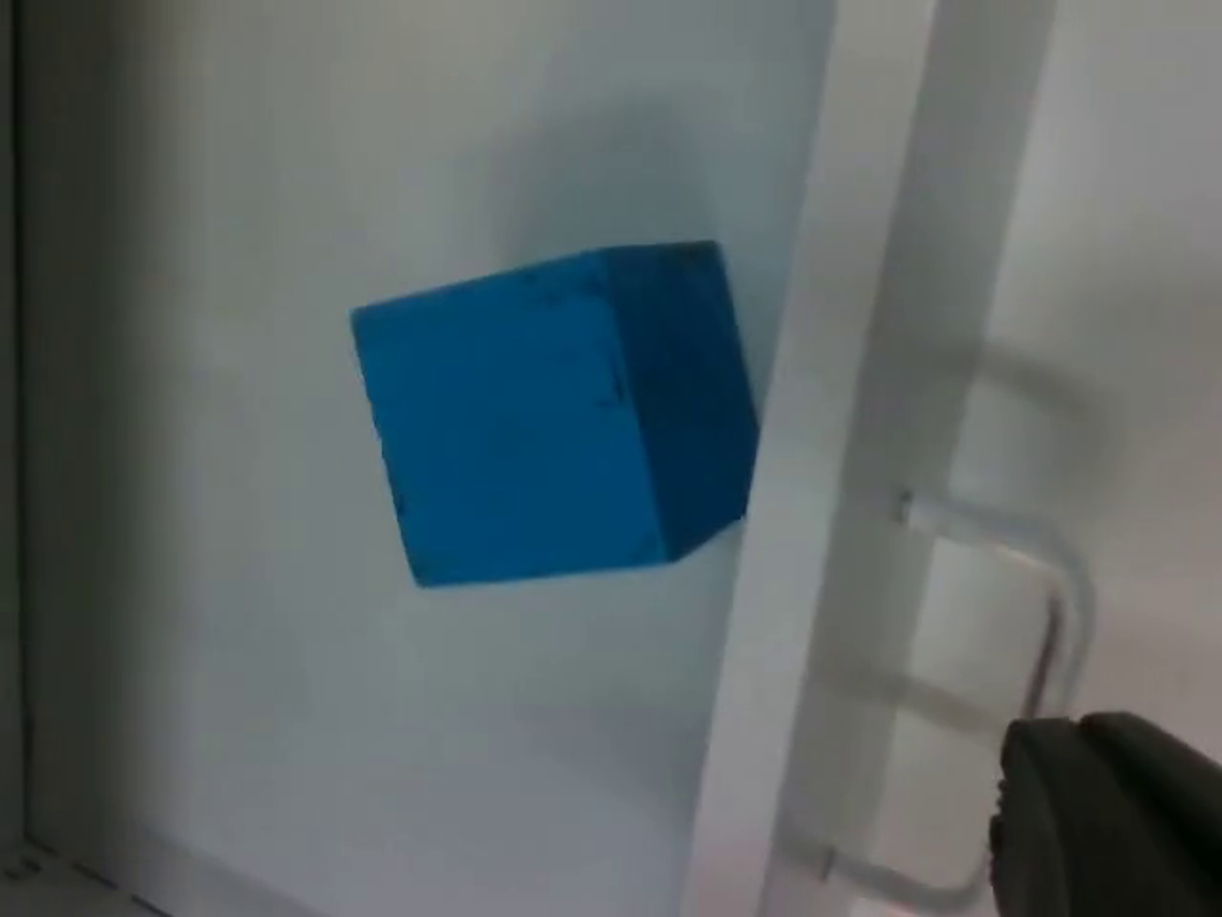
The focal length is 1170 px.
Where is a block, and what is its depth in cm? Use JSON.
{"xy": [596, 367], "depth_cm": 18.3}
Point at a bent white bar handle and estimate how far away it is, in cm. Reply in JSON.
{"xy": [1024, 539], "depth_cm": 20.3}
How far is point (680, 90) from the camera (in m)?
0.23
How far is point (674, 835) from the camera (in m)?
0.26
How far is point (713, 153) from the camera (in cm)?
22.7
